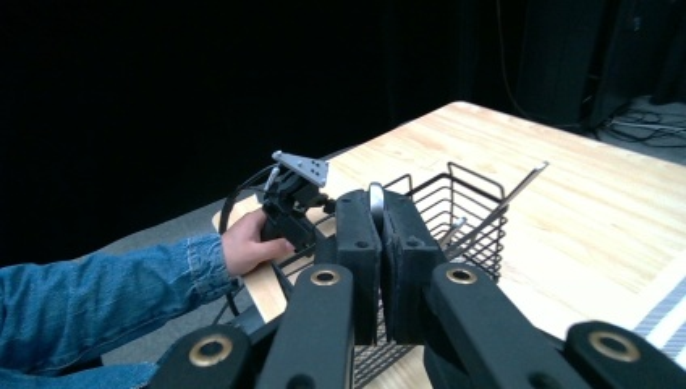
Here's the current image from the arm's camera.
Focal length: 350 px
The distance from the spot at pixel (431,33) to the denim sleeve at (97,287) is 1.63 m.
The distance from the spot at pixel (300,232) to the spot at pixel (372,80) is 1.30 m.
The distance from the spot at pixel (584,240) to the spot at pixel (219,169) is 1.31 m.
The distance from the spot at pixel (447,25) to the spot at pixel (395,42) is 0.29 m.
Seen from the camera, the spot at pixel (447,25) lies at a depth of 1.62 m.
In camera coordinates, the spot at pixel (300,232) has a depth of 0.42 m.
